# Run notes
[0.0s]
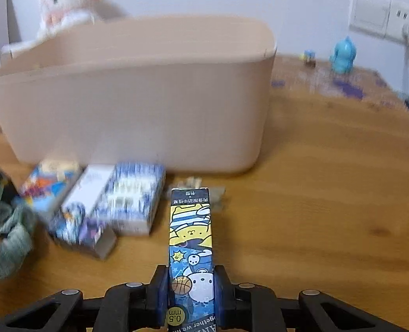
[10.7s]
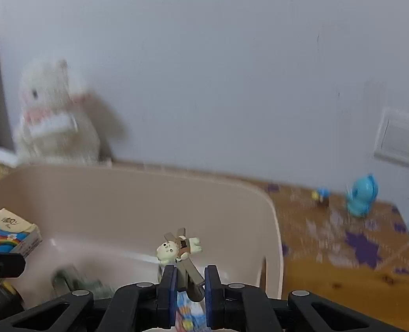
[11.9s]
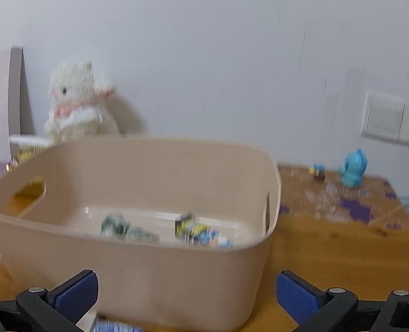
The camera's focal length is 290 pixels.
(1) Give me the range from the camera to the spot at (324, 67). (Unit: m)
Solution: 0.516
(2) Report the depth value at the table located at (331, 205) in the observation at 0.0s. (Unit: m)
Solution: 0.250
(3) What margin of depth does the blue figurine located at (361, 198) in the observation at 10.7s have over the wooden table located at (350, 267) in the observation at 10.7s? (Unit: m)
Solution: 0.093
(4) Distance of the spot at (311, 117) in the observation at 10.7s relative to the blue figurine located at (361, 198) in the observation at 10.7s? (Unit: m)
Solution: 0.159
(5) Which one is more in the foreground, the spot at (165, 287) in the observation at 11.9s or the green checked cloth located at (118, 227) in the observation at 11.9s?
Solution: spot at (165, 287) in the observation at 11.9s
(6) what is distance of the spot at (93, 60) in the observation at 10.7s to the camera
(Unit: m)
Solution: 0.504
